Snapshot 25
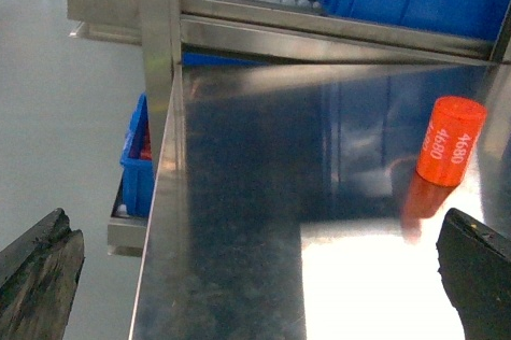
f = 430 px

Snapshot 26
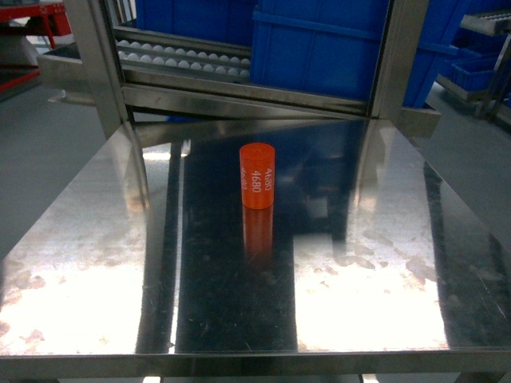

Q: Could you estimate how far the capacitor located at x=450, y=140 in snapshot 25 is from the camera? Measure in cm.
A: 42.7 centimeters.
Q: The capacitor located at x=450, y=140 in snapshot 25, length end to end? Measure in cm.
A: 9.5 centimeters.
